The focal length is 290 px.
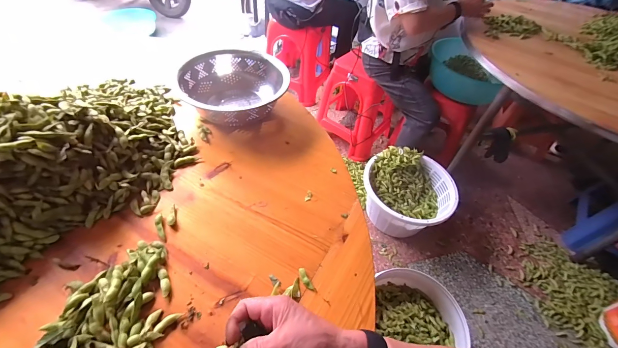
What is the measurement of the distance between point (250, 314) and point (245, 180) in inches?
10.47

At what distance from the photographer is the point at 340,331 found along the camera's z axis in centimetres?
32.8

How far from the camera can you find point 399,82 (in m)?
1.314

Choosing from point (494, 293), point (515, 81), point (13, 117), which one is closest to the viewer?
point (13, 117)

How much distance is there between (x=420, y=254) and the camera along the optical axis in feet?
4.440

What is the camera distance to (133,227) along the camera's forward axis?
0.470 m

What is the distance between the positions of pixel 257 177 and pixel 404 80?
1.026 m

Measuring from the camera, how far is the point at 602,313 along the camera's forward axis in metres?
1.281

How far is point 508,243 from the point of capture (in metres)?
1.484

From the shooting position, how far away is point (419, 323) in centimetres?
82.3

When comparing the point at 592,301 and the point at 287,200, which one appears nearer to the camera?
the point at 287,200

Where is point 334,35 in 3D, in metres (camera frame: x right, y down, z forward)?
(0.185, -0.995, 2.115)

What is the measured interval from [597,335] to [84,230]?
6.108 feet

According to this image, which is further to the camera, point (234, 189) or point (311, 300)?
point (234, 189)

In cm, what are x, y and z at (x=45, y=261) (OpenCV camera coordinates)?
(-38.0, 12.6, 42.4)

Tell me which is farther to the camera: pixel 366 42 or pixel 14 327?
pixel 366 42

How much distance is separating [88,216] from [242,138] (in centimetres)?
30.0

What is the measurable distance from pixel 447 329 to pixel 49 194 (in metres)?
1.003

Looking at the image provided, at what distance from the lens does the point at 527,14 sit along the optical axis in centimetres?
140.9

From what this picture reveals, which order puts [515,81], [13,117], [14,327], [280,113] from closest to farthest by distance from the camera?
[14,327] < [13,117] < [280,113] < [515,81]

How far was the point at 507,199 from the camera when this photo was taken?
1697mm

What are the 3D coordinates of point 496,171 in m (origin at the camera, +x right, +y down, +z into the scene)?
(1.115, -0.017, 1.741)

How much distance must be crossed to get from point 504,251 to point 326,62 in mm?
1594
